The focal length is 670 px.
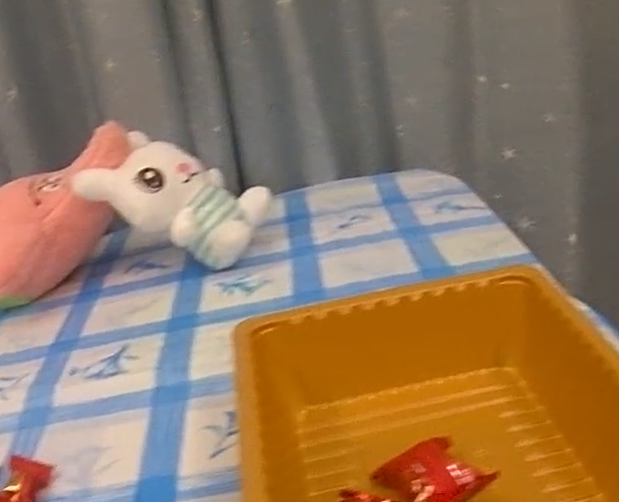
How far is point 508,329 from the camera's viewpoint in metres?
0.45

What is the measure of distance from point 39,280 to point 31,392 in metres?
0.18

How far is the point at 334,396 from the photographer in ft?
1.48

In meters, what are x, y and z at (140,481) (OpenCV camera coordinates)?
(-0.110, 0.145, 0.411)

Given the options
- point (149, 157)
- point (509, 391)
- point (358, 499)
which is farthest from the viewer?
point (149, 157)

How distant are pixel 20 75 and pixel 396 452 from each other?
76.6 cm

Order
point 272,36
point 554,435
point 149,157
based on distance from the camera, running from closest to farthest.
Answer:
point 554,435
point 149,157
point 272,36

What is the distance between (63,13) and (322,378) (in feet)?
2.35

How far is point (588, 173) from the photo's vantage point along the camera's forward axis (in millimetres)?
962

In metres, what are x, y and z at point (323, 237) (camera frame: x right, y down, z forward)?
(0.014, -0.015, 0.728)

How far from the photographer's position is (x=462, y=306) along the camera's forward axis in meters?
0.45

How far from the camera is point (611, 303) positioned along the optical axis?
111.1 centimetres

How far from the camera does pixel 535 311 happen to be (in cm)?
42.8

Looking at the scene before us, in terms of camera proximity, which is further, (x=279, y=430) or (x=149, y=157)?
(x=149, y=157)

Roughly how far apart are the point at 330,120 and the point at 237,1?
200mm

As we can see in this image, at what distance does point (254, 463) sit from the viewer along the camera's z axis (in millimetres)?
314

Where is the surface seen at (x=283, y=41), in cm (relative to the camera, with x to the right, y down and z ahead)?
(-3.3, -26.5, 82.9)

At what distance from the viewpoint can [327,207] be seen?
2.673ft

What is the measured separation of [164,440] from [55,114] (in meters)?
0.66

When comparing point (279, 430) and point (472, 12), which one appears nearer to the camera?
point (279, 430)

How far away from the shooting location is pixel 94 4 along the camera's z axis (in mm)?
780

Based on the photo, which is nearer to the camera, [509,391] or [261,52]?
[509,391]

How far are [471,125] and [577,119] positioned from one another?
15.2 cm
